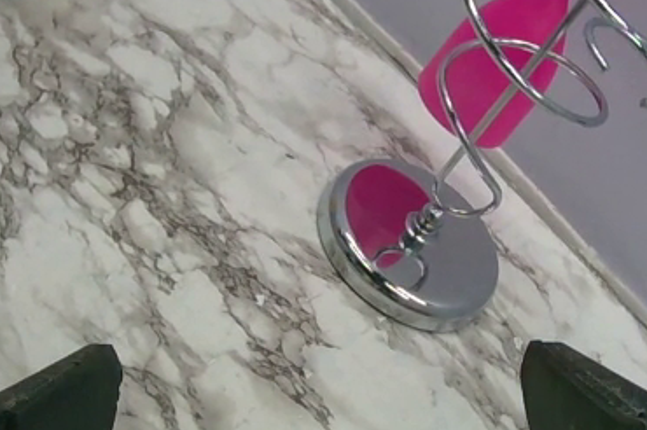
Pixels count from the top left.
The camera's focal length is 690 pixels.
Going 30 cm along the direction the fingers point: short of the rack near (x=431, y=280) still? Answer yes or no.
No.
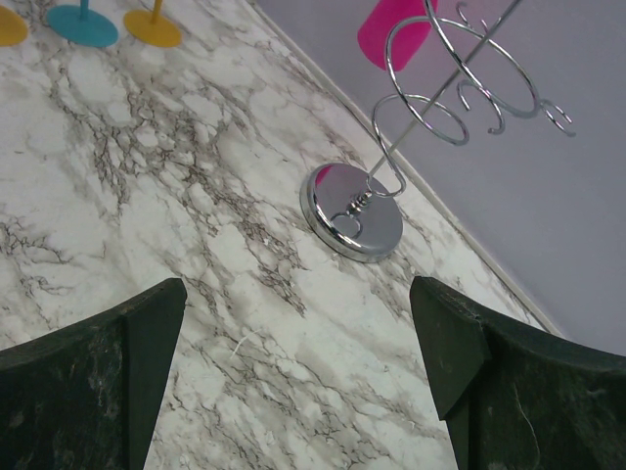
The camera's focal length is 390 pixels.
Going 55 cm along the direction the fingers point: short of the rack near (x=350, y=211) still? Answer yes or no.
No.
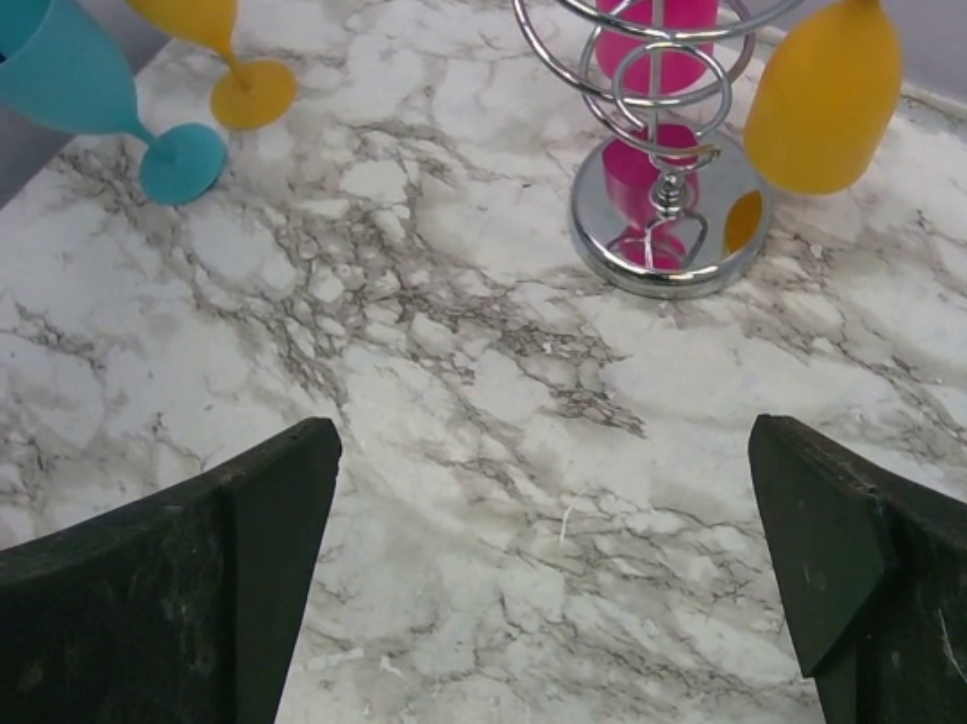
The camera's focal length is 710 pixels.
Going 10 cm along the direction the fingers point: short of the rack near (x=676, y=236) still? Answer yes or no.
Yes.
